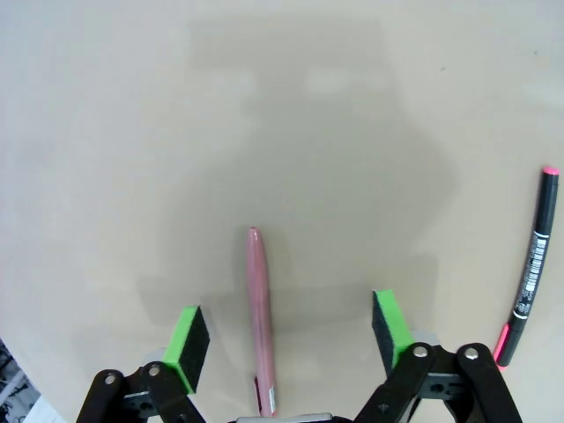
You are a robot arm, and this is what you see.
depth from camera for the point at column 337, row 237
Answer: about 140 mm
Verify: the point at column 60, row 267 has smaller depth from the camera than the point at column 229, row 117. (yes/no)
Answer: no
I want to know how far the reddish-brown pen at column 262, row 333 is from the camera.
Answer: about 156 mm
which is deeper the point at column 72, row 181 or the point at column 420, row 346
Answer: the point at column 72, row 181
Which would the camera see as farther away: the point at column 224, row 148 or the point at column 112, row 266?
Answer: the point at column 112, row 266
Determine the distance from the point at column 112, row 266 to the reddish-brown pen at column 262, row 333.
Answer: about 86 mm
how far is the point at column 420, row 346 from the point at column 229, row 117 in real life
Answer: about 115 mm
